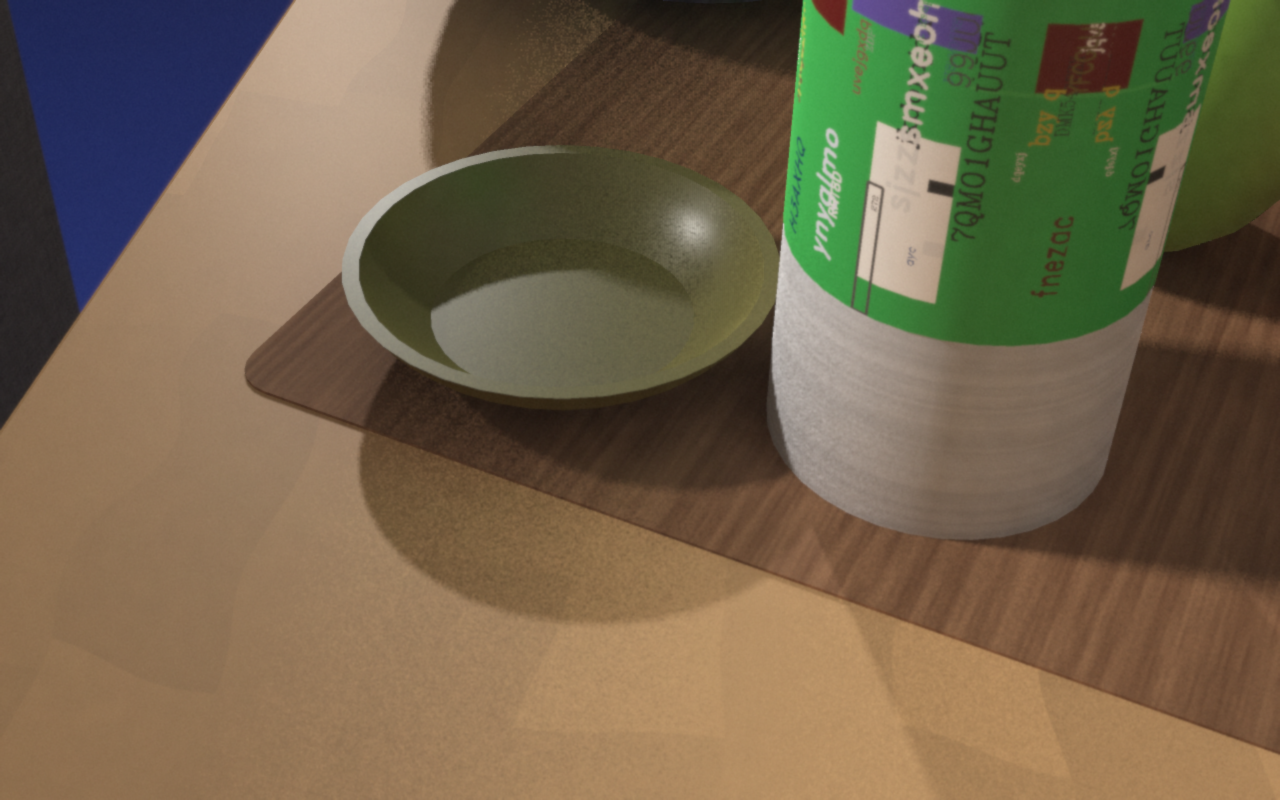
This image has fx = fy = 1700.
lens-to-bowl at <561, 275> distance: 12.8 inches
camera-to-spot at pixel <1054, 334> distance: 9.9 inches
the spot at pixel <1045, 164> camera range: 9.1 inches
